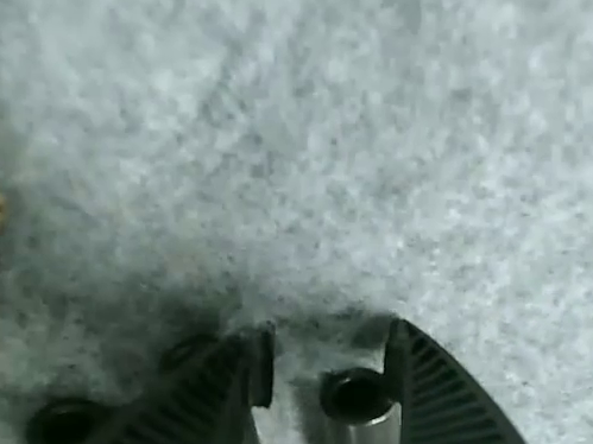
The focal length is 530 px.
Of the pair the point at (527, 392) and the point at (260, 100), the one farther out is the point at (527, 392).
From the viewpoint of this photo, the point at (393, 82) is 4 inches away.
The camera is separated from the point at (325, 241) by 5 inches.
The image puts the point at (411, 186) at a depth of 5 inches.
Measured from the camera, the point at (560, 329) is 5 inches away.
In this image, the depth of the point at (194, 392) is roughly 4 inches.
